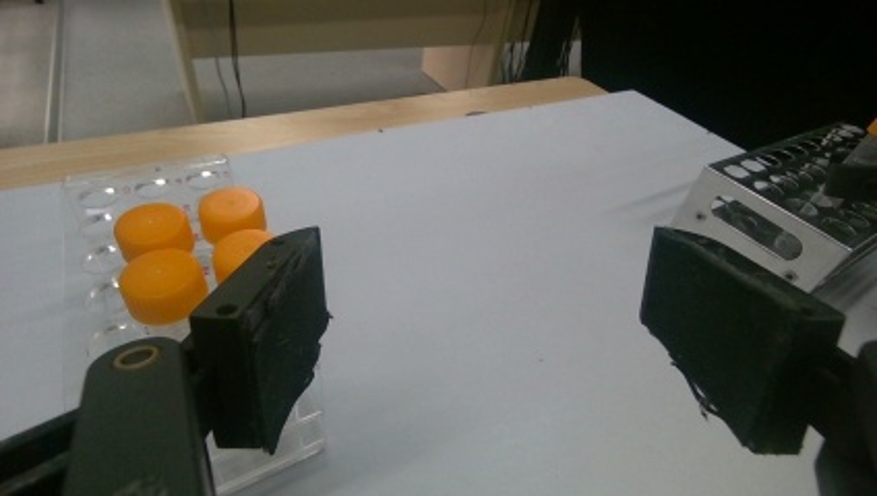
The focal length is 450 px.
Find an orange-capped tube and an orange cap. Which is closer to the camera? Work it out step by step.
Orange-capped tube: pixel (230, 207), depth ≈ 15.0 cm
Orange cap: pixel (162, 284), depth ≈ 12.4 cm
Compare the depths: 12.4 < 15.0
Closer to the camera: orange cap
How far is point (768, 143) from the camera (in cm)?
98.8
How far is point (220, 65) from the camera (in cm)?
146.3
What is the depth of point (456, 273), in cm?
31.5
